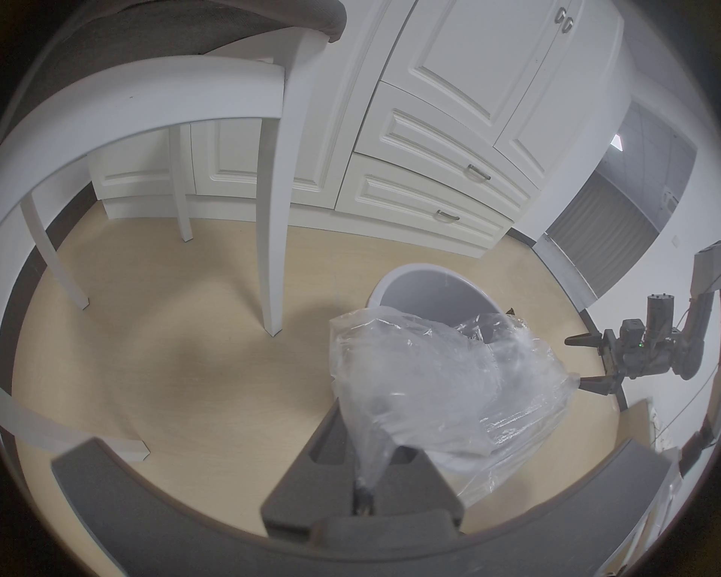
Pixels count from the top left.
* **pixel <244, 272> range from camera:** 41.9 centimeters.
* **d(pixel <285, 183>, pixel <244, 272>):** 34.2 centimeters.
* **pixel <483, 313> range from camera:** 24.9 centimeters.
* **depth offset pixel <402, 208> relative to pixel <285, 183>:** 44.5 centimeters.
